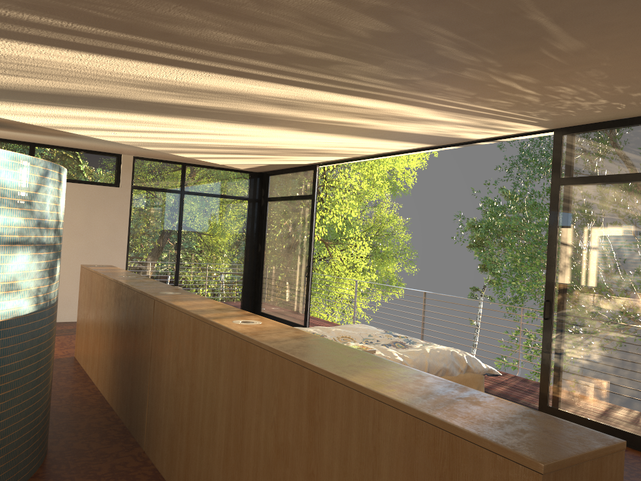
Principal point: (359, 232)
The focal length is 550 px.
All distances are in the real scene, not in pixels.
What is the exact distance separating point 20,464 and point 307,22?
2.84 metres

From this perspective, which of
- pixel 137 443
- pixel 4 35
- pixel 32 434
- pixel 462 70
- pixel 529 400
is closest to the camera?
pixel 4 35

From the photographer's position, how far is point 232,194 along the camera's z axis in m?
9.36

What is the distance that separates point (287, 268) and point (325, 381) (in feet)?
22.9

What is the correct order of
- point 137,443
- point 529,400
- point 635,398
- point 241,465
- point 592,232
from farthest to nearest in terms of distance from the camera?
1. point 529,400
2. point 592,232
3. point 635,398
4. point 137,443
5. point 241,465

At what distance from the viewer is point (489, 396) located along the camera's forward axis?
1.61 m

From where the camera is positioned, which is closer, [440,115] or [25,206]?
[25,206]

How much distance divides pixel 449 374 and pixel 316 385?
2.39 m

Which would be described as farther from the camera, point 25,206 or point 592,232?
point 592,232

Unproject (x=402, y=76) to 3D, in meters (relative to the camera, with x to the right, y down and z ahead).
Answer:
(0.17, -0.60, 2.12)

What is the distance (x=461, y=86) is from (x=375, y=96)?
0.39m

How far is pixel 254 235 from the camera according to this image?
960 cm

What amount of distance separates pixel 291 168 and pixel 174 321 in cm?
581

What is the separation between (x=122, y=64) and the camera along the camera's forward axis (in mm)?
1673

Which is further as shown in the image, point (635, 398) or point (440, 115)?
point (635, 398)

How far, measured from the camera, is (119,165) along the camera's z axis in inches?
326

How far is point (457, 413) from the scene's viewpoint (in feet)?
4.66

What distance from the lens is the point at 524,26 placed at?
1536 mm

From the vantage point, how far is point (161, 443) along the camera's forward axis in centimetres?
318

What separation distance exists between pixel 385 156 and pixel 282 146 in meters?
2.32

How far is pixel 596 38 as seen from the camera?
1722mm

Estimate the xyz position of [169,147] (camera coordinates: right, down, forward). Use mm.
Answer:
(-1468, -655, 4278)

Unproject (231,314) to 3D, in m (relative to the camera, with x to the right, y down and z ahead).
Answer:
(-0.67, 0.43, 2.93)
